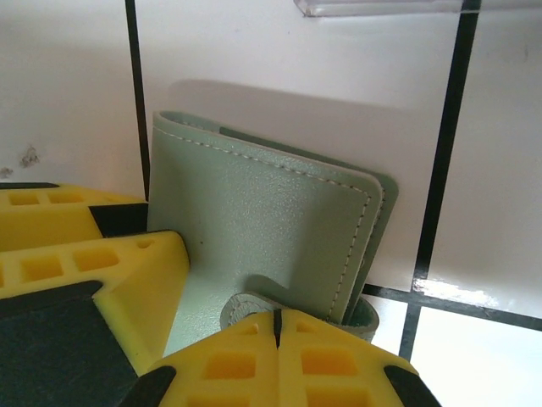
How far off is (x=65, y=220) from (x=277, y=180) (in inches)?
2.81

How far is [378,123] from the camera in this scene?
0.305 feet

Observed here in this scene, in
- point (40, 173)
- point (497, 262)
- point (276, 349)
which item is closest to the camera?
point (276, 349)

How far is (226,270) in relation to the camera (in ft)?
0.343

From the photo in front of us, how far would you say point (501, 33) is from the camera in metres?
0.077

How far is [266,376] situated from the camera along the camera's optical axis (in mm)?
60

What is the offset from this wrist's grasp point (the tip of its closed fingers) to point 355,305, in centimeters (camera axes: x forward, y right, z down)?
(1.0, 2.4, -0.4)

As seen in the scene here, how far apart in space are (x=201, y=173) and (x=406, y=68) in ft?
0.207

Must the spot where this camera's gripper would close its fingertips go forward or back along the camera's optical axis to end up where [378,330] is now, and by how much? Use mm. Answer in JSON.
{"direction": "forward", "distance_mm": 19}

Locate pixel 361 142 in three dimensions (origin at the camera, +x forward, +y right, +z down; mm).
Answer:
(96, 26, -19)

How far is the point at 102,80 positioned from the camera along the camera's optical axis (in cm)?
12.2

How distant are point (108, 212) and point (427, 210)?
10.3 cm

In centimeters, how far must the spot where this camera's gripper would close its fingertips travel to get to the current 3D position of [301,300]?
1.0

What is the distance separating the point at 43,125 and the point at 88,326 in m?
0.105

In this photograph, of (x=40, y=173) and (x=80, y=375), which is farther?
(x=40, y=173)

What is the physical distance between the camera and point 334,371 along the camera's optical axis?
73 millimetres

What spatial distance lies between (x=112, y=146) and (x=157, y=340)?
0.077 meters

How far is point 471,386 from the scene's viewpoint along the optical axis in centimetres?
10.7

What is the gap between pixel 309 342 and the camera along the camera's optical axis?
72 millimetres

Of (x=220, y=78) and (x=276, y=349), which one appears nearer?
(x=276, y=349)

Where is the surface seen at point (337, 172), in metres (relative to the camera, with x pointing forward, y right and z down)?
(0.083, 0.017, -0.009)

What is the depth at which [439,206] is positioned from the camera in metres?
0.094

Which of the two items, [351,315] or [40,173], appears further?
[40,173]

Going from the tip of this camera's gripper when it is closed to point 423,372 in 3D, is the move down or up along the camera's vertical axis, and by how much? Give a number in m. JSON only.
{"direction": "down", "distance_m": 0.021}

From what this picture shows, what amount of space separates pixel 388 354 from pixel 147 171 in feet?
0.335

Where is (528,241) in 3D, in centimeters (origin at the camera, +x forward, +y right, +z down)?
(8.8, 6.9, 0.9)

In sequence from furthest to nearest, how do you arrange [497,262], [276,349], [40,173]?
1. [40,173]
2. [497,262]
3. [276,349]
